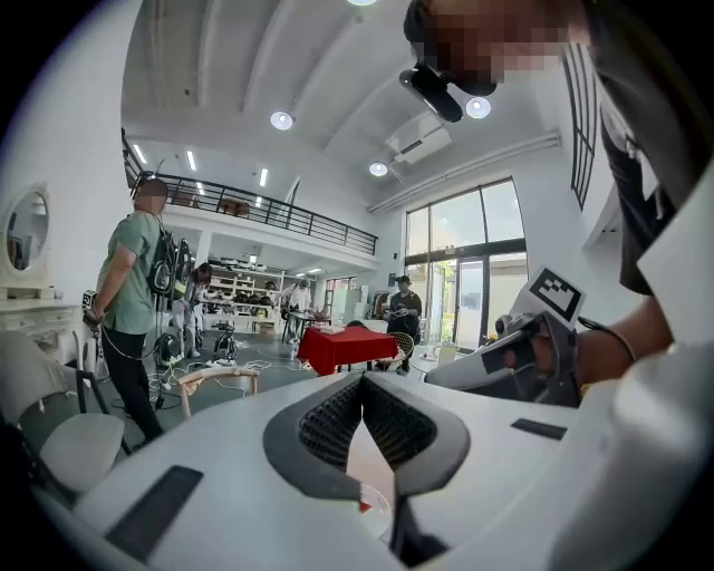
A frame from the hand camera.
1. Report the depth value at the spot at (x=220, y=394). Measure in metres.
1.244
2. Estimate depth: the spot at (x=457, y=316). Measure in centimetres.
392.9
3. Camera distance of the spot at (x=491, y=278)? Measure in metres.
3.441
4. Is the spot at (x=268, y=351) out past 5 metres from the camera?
No
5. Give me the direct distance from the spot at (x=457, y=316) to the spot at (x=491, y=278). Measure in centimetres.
125.1
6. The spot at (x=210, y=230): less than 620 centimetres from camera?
Yes
